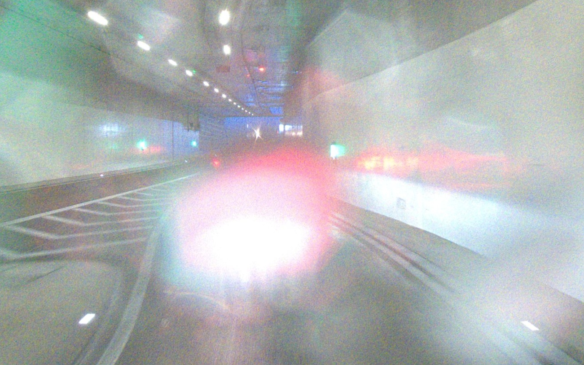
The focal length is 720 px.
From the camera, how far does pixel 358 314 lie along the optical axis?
680 cm

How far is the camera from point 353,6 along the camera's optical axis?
18.2 metres

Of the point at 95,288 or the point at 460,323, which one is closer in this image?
the point at 460,323

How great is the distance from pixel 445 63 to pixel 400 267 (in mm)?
3801

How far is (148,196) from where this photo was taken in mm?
22047

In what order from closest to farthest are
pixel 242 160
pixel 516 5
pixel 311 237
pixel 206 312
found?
pixel 206 312 < pixel 516 5 < pixel 311 237 < pixel 242 160

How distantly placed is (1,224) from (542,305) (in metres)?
11.2

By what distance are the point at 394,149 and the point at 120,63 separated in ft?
67.7

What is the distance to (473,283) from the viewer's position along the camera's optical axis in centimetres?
818

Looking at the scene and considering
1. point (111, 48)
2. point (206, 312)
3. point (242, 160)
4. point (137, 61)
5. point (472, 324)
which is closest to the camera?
point (472, 324)

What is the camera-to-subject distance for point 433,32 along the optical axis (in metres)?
12.2

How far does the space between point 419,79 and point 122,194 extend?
40.7 feet

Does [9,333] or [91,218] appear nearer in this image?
[9,333]

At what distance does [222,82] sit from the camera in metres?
43.2

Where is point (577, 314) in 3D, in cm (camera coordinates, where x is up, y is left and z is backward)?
(-119, -270, -684)

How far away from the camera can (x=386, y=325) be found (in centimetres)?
647

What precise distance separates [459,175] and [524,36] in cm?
299

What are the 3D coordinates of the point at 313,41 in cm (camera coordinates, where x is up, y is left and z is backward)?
(474, -76, -2541)

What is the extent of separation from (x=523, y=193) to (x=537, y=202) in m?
0.58

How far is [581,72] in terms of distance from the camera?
692cm

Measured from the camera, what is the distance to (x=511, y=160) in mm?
8976

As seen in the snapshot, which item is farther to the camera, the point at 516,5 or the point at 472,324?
the point at 516,5

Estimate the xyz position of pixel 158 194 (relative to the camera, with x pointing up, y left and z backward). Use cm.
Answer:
(-34, 425, -2330)
